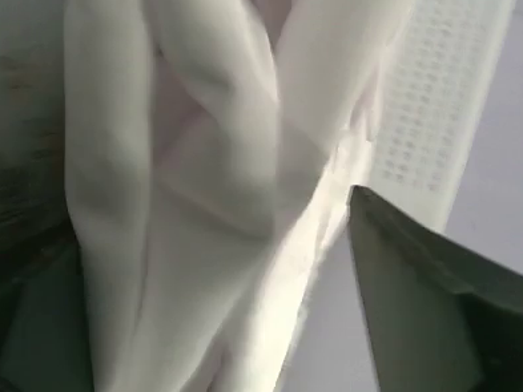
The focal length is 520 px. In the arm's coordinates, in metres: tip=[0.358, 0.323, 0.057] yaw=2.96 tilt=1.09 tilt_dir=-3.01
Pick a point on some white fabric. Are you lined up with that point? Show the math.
White fabric: pixel (236, 7)
Going straight down, the gripper lands at: (129, 158)
Error right in the picture: about -0.017 m (measured in the arm's xy plane; from this camera angle, the point appears right of the landing spot)
Error up in the picture: about 0.064 m
Picture right, in the arm's axes = (cos(yaw), sin(yaw)) = (cos(2.96), sin(2.96)) = (-0.984, 0.181)
Picture up, in the arm's axes = (-sin(yaw), cos(yaw)) = (-0.181, -0.984)
Move = error right * picture right + error up * picture up = -0.017 * (-0.984, 0.181) + 0.064 * (-0.181, -0.984) = (0.005, -0.066) m
Goal = tip + move = (0.358, 0.323) + (0.005, -0.066) = (0.363, 0.257) m
Distance to move = sqrt(0.005^2 + (-0.066)^2) = 0.066 m
Lined up (within 0.02 m)? 0.066 >= 0.02, so no
